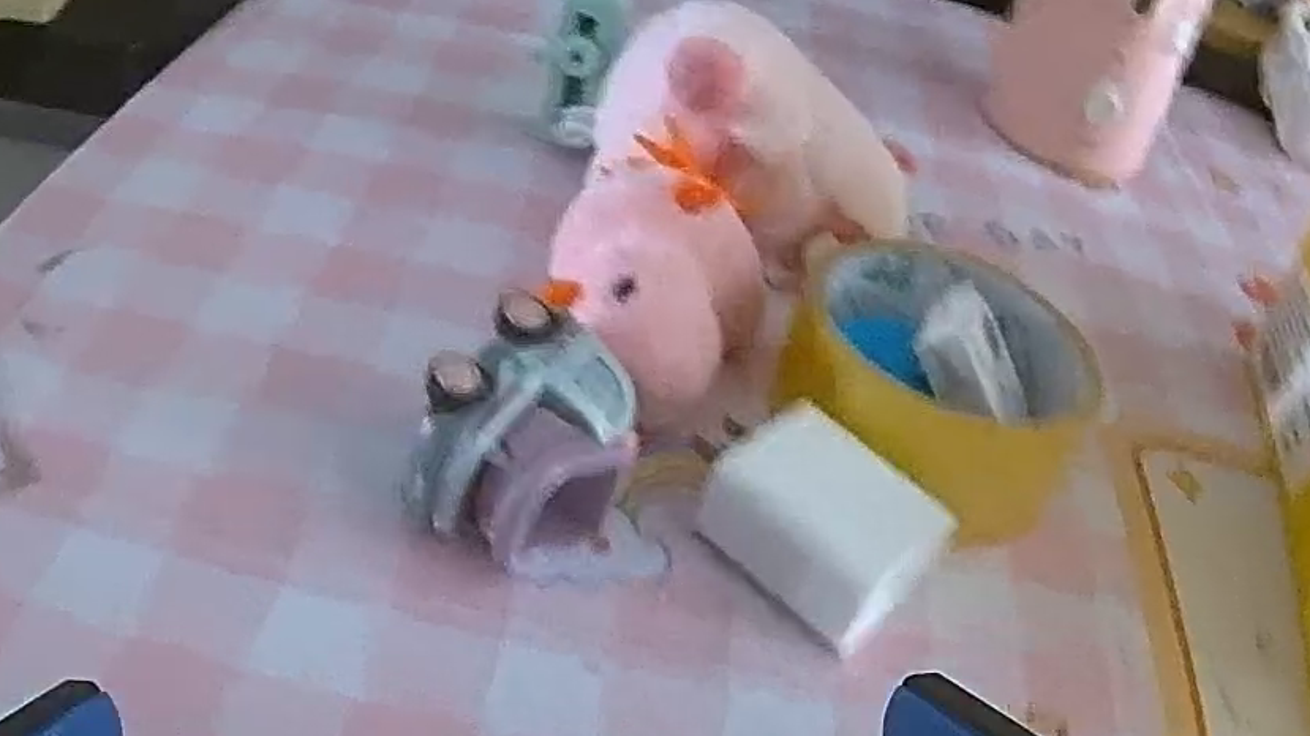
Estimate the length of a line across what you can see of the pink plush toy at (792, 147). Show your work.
True size: about 10.6 cm
Opposite edges: (615, 64), (908, 202)
Size in pixels = sqrt((908 - 615)^2 + (202 - 64)^2) = 324 px
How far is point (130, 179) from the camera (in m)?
0.382
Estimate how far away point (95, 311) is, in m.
0.329
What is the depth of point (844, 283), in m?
0.327
